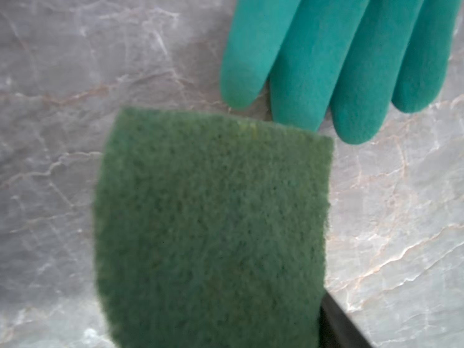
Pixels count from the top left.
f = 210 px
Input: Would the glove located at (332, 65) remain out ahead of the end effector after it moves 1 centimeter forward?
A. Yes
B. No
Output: A. Yes
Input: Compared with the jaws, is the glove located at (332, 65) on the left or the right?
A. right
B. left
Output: A. right
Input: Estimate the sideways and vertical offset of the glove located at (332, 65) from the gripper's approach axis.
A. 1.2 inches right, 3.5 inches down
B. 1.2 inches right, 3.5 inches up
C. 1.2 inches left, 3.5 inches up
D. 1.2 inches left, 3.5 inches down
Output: B. 1.2 inches right, 3.5 inches up
